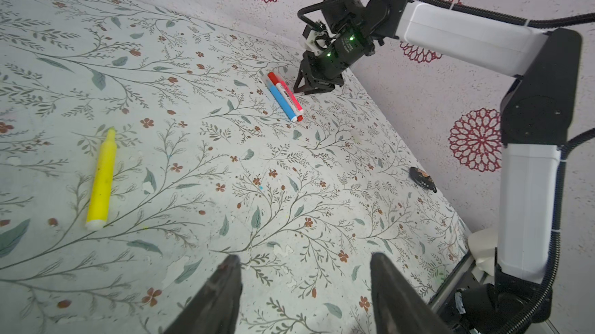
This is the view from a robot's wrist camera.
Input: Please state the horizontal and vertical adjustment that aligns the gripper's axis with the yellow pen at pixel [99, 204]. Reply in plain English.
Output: Move 21.0cm left and 7.6cm down.
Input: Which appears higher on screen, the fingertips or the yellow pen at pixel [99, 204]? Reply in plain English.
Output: The yellow pen at pixel [99, 204] is higher in the image.
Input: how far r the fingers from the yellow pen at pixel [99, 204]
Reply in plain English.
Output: approx 25.4cm
